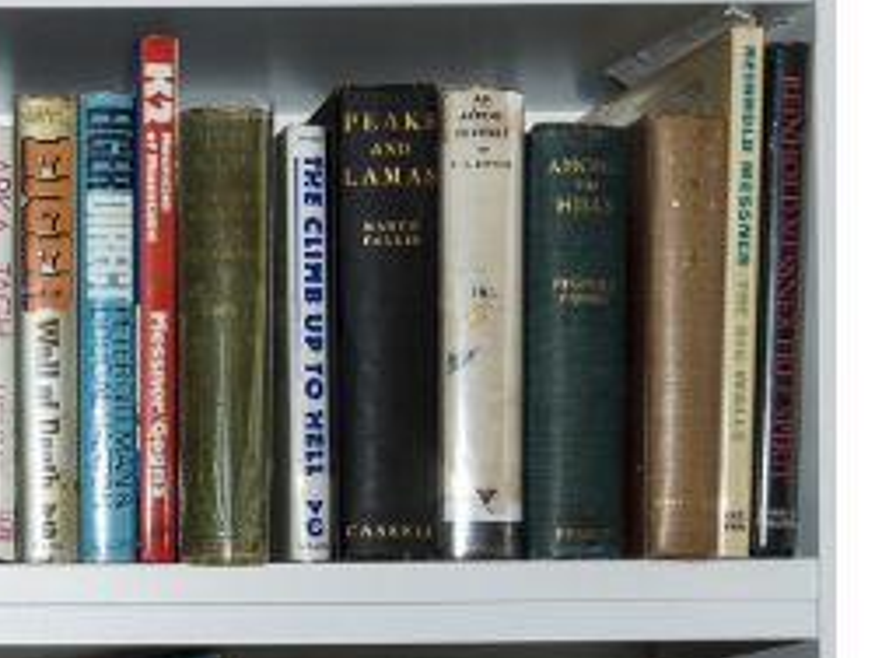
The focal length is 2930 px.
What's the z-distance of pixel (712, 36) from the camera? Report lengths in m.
1.426

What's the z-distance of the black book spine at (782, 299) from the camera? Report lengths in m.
1.415

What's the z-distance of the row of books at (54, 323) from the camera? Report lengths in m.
1.421

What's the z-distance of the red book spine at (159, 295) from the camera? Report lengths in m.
1.418

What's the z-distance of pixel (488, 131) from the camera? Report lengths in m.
1.416

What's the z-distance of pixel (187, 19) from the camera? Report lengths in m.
1.429

